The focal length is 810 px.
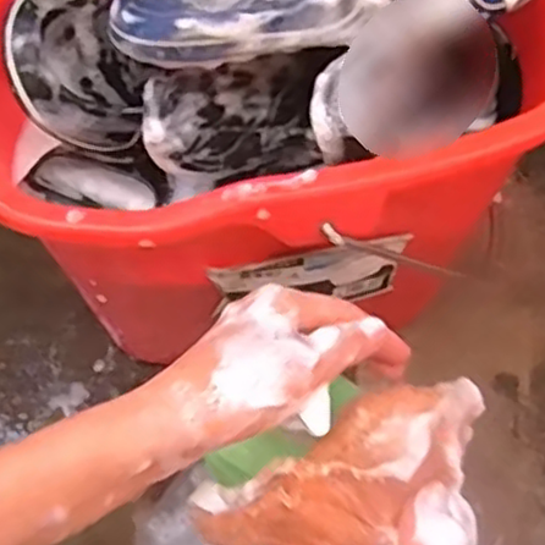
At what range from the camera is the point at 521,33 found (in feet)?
1.722

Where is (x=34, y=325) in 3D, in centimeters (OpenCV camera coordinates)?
(-21.7, 4.9, 73.8)

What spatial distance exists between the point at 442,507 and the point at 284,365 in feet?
0.348

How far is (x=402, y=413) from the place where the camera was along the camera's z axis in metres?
0.396

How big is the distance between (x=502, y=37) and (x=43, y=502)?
394mm

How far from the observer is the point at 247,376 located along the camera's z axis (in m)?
0.363

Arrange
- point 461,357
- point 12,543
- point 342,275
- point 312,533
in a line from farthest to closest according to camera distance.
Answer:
1. point 461,357
2. point 342,275
3. point 312,533
4. point 12,543

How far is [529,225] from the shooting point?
78.2cm

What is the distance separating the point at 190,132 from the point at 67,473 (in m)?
0.239

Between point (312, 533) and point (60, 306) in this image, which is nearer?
point (312, 533)

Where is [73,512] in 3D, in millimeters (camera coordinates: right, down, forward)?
(-87, 106, 353)

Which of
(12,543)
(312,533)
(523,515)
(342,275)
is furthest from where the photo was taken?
(523,515)

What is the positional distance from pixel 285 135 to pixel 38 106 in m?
0.160

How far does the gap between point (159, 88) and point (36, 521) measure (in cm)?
26.8

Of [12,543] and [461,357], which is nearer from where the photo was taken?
[12,543]

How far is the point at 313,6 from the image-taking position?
0.464 meters

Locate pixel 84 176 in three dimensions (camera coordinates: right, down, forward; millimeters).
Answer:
(-134, -68, 582)

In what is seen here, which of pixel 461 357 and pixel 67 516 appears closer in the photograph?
pixel 67 516

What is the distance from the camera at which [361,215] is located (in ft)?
1.494

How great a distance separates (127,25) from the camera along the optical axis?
471mm

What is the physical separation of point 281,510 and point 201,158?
23.1 cm

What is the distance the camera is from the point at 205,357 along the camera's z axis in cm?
37.1

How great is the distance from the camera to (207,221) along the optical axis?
445mm
